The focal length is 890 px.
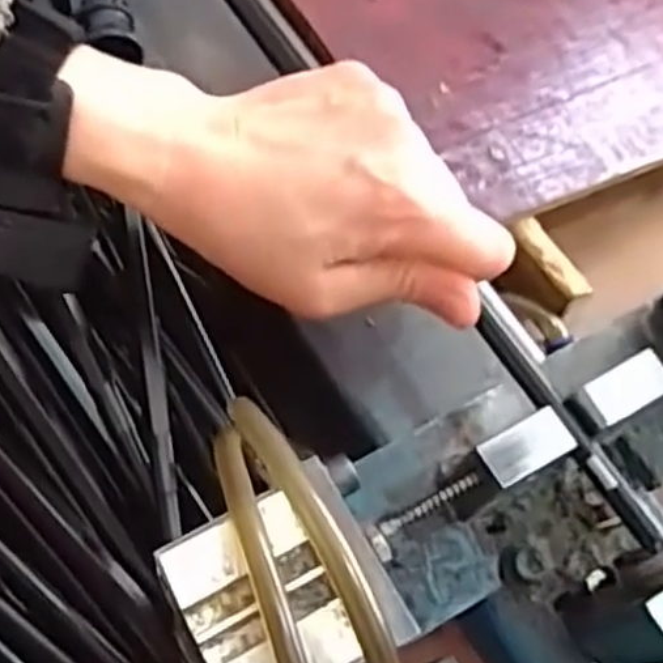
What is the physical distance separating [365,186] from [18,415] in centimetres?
16.3

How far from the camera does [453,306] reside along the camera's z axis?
0.301m

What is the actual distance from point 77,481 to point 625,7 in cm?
38.5

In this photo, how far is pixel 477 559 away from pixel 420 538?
21 millimetres

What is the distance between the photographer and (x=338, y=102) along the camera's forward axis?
0.976 ft

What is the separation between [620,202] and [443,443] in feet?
0.777

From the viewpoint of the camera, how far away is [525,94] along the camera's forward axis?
0.439m

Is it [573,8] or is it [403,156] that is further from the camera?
[573,8]

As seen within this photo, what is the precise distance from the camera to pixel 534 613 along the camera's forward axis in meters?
0.316

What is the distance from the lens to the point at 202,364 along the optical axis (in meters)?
0.384

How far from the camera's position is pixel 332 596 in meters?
0.241

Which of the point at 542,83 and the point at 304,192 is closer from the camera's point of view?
the point at 304,192

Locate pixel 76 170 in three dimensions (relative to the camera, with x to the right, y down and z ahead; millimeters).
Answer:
(-81, -51, 276)

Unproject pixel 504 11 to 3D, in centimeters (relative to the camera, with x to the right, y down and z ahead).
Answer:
(8.9, -16.6, 46.7)

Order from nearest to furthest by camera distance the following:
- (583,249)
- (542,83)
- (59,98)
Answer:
(59,98)
(542,83)
(583,249)

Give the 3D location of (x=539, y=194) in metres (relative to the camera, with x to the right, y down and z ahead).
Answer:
(0.093, -0.062, 0.410)

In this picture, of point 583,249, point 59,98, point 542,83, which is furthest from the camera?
point 583,249

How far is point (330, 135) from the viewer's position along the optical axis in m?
0.291

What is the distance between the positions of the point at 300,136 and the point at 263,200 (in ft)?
0.094

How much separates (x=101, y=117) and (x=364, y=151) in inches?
3.30

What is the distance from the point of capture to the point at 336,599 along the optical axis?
24.0cm

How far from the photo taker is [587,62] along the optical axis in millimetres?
463
